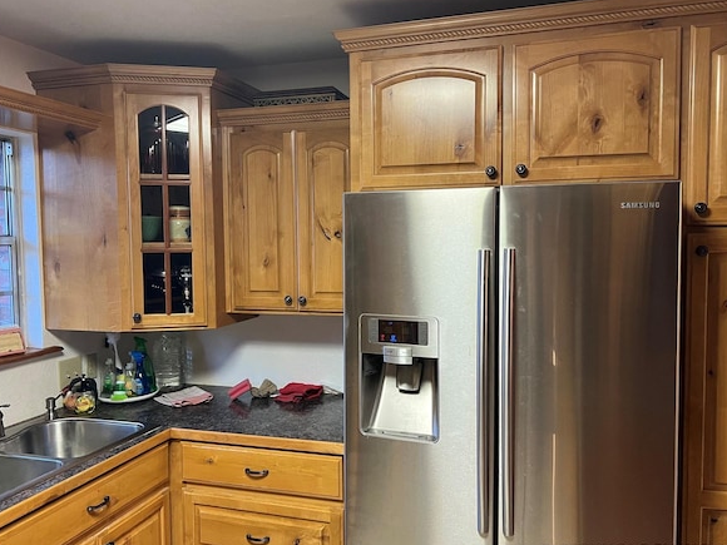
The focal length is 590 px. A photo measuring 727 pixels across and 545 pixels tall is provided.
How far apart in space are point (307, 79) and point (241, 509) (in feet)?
5.87

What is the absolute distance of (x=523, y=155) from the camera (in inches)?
69.9

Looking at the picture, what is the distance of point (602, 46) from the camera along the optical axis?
5.55 feet

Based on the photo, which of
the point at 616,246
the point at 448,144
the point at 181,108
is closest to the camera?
the point at 616,246

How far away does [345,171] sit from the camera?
2.30 metres

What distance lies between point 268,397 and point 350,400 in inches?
33.6

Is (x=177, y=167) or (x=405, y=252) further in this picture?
(x=177, y=167)

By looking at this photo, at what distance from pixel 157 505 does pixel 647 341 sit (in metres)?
1.70

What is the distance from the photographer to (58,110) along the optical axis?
2.08 metres

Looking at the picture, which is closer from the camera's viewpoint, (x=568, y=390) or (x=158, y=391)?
(x=568, y=390)

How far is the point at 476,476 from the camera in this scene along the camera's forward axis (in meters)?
1.65

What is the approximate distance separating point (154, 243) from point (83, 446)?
0.82 meters

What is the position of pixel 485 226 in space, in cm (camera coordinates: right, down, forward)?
(33, -13, 161)

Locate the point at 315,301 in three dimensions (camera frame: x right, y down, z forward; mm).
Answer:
(-193, 115, 2361)

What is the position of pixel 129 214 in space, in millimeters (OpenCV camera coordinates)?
(-915, -226, 2302)

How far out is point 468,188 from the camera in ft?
5.35

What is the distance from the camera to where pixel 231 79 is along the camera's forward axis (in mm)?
2404

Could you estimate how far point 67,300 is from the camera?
93.3 inches

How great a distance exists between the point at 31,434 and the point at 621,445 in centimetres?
201

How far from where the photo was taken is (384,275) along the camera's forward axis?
5.68 ft

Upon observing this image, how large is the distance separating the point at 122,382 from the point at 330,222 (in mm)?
1155

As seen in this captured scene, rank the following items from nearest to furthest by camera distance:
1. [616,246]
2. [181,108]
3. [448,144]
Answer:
[616,246] < [448,144] < [181,108]

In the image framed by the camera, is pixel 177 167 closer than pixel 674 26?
No
